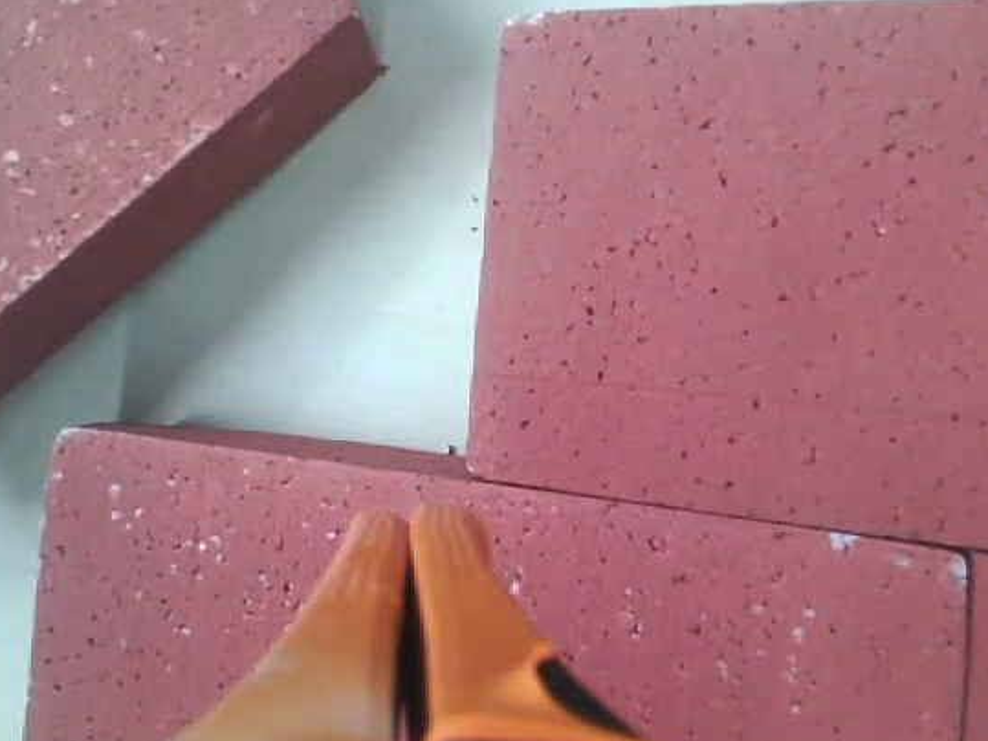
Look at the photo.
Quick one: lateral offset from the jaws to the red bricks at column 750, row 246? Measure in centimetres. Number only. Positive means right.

7.8

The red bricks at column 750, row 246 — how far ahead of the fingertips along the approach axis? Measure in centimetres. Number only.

10.0

